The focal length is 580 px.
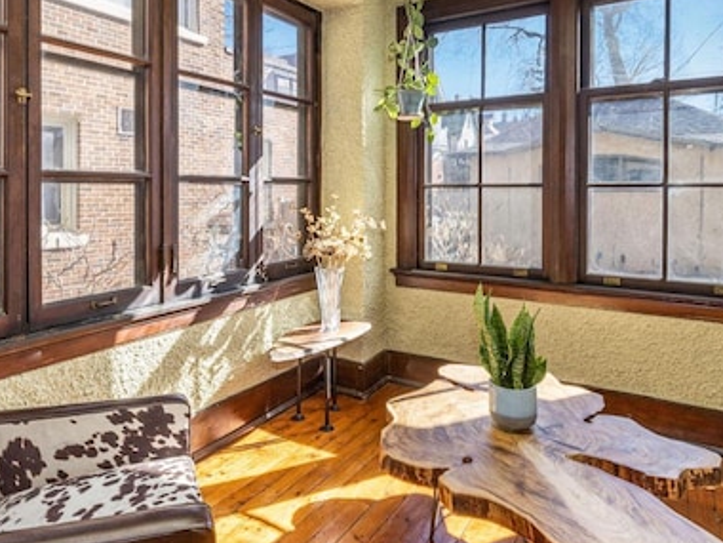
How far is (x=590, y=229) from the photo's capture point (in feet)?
10.7

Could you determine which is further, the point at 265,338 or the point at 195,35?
the point at 265,338

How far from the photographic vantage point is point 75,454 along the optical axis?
64.0 inches

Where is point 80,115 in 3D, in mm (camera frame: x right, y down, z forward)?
(-1077, -598, 2104)

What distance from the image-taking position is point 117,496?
4.78 ft

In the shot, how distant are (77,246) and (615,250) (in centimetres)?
265

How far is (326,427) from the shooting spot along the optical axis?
10.1 ft

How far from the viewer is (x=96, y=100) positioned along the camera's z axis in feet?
7.09

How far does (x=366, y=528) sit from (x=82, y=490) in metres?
1.09

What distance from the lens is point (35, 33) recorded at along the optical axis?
188cm

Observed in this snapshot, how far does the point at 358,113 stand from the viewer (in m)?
3.41

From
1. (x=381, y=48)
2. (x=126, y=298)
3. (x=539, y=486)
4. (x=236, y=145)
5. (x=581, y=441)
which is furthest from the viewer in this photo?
(x=381, y=48)

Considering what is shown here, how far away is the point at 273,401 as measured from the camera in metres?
3.21

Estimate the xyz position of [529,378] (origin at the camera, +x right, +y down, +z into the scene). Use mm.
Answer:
(535, 340, 1962)

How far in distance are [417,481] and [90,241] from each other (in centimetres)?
148

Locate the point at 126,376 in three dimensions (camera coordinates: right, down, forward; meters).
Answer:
(-0.94, 0.41, 2.26)

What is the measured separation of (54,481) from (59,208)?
3.19 feet

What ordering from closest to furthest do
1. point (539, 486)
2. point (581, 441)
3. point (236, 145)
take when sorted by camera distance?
point (539, 486), point (581, 441), point (236, 145)

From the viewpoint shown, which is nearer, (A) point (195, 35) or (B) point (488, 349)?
(B) point (488, 349)

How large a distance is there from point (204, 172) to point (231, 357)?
91 cm

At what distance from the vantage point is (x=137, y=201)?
7.77 ft

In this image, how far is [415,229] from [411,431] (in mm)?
1896
